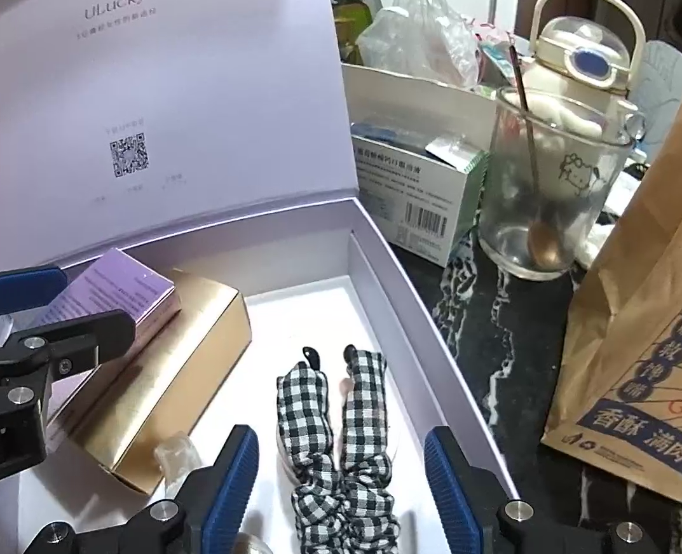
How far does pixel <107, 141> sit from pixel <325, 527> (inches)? Estimated: 7.7 inches.
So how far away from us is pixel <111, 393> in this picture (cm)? Its depth is about 13.6 centimeters.
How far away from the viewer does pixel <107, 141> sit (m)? Roughly 0.163 meters.
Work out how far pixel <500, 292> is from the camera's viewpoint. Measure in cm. About 23.4 centimeters.
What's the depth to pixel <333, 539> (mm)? Depth: 103 millimeters.
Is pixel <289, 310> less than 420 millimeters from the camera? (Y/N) Y
